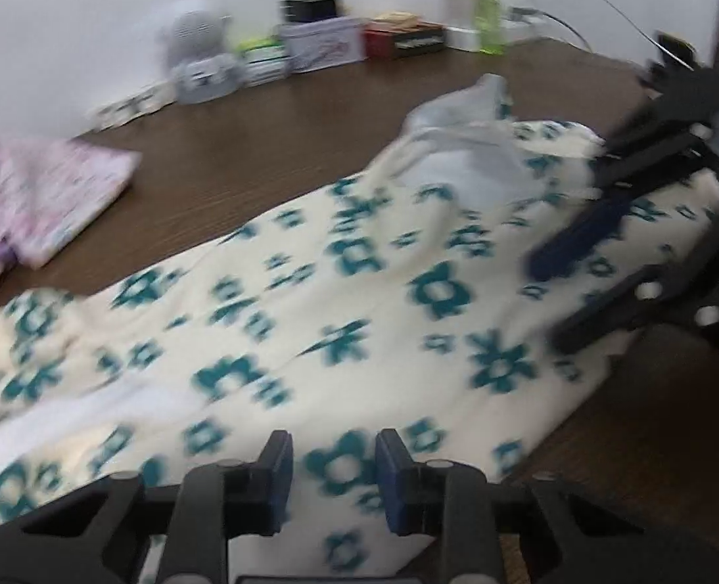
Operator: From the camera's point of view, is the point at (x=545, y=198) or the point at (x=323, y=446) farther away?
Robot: the point at (x=545, y=198)
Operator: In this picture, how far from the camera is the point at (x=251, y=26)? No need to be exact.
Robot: about 58 cm
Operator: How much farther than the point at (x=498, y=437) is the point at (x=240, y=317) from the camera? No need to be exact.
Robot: about 6 cm
